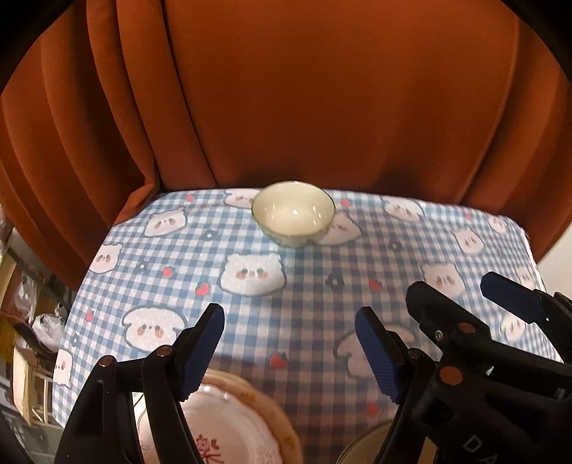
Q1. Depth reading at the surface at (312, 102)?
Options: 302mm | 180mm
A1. 302mm

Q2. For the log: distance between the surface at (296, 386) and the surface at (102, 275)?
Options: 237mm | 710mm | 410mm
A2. 410mm

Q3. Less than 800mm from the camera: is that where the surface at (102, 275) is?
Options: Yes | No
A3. Yes

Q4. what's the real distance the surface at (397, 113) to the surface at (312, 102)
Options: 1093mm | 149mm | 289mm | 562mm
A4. 149mm

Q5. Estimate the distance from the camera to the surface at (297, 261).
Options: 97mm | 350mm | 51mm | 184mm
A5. 350mm

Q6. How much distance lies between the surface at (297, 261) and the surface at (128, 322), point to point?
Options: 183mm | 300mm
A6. 300mm

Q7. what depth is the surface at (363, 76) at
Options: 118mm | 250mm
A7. 250mm

